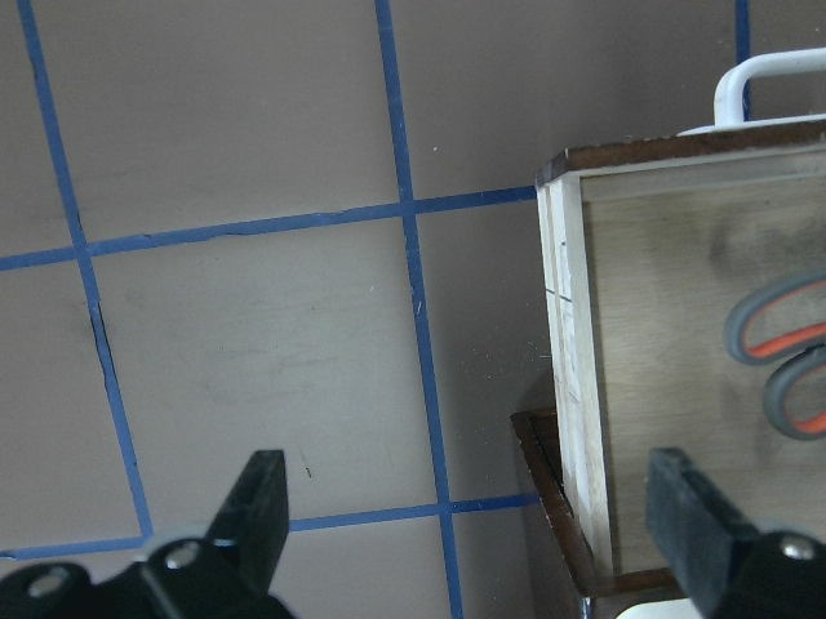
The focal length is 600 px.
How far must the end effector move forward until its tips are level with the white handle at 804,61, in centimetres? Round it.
around 15 centimetres

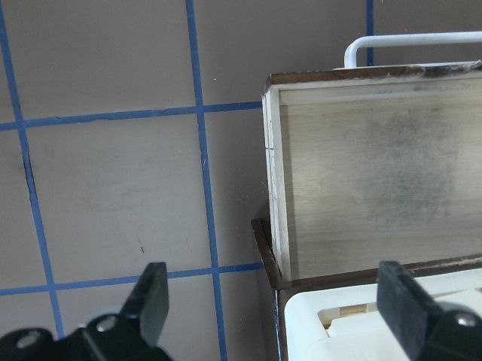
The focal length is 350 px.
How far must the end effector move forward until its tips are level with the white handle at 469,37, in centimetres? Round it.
around 23 centimetres

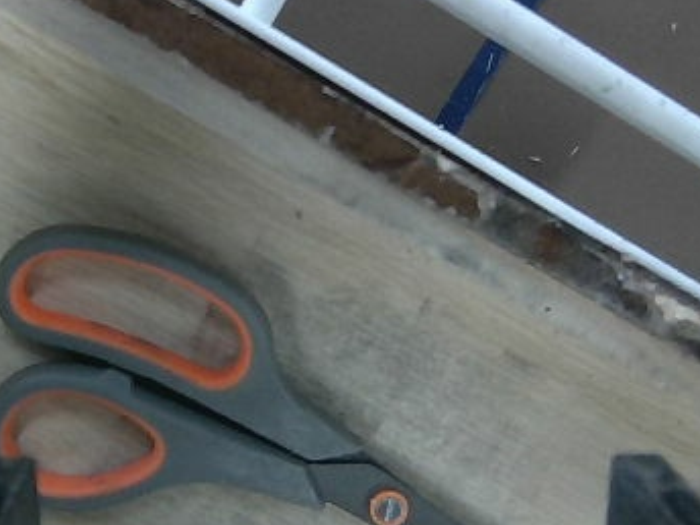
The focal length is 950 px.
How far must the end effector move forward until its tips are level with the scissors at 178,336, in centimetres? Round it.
around 9 centimetres

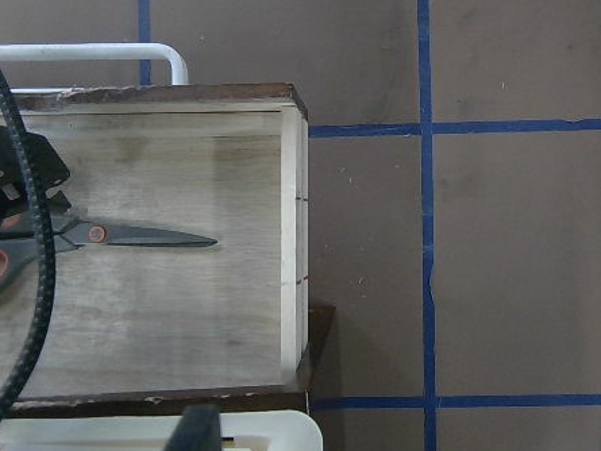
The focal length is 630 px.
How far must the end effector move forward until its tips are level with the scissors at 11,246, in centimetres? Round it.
around 26 centimetres

